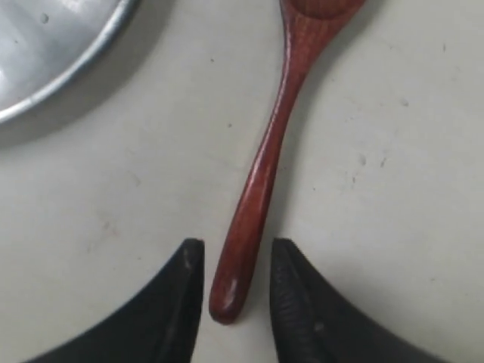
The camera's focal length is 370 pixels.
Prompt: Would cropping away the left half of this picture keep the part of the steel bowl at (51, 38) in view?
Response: no

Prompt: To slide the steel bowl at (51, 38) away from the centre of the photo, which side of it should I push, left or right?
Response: right

